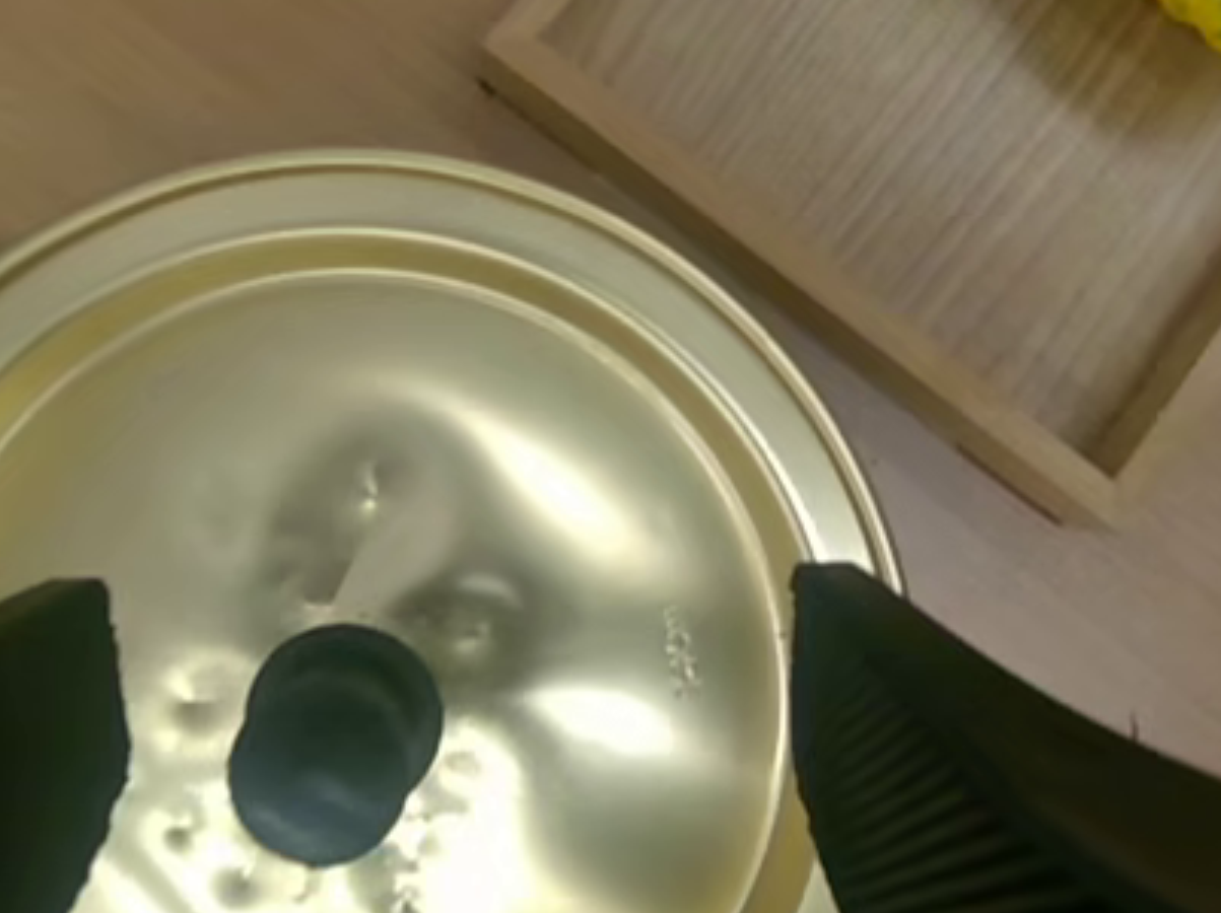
Relative to the knob, is steering to the right a move toward or away from it?
A. toward B. away from
B
Suppose two grippers wait at opposite side edges of the image. Which one, right or left, has the longer reach to the knob?
A. left B. right
B
